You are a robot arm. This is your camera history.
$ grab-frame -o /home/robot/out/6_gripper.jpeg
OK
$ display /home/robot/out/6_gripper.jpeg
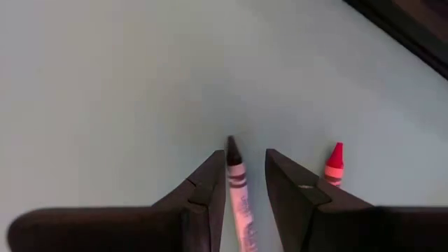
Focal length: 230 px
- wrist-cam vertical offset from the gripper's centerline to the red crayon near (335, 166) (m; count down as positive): +0.003
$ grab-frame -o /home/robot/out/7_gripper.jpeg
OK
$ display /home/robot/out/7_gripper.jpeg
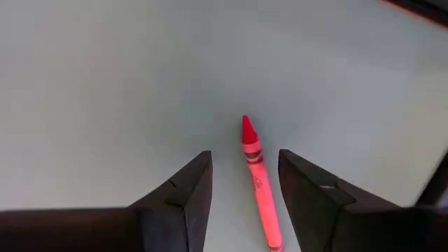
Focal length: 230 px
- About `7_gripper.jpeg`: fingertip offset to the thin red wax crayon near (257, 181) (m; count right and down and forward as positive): (+0.006, +0.011, +0.004)
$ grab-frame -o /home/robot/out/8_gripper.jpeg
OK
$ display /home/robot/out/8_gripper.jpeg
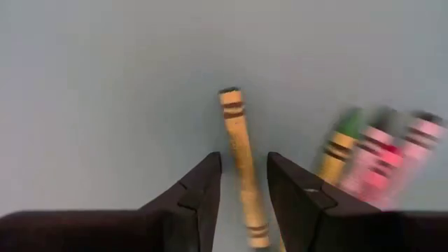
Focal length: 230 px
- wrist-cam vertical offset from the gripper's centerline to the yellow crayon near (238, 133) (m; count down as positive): -0.017
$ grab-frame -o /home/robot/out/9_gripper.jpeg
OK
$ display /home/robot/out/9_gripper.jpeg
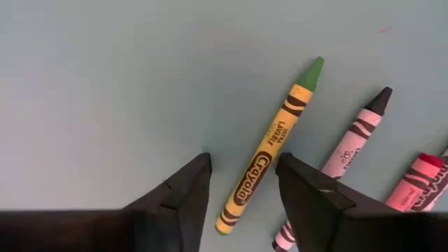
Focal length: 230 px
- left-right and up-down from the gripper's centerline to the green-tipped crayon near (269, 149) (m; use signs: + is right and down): (+0.009, -0.012)
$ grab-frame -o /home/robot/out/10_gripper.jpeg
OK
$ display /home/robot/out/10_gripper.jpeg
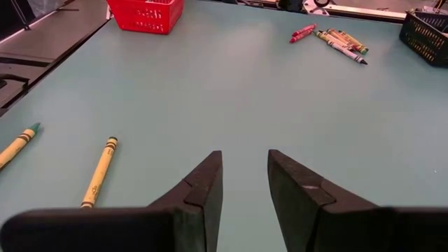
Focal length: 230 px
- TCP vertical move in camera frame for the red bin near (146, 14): up
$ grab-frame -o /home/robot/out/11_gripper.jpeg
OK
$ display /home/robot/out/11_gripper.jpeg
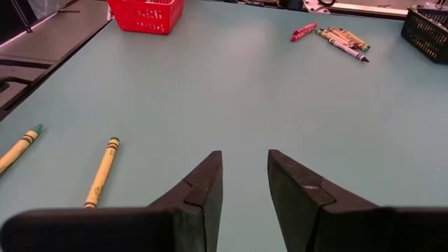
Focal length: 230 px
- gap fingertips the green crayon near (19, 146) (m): 0.216
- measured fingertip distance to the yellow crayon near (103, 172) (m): 0.143
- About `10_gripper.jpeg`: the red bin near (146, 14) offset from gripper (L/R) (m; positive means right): -0.139
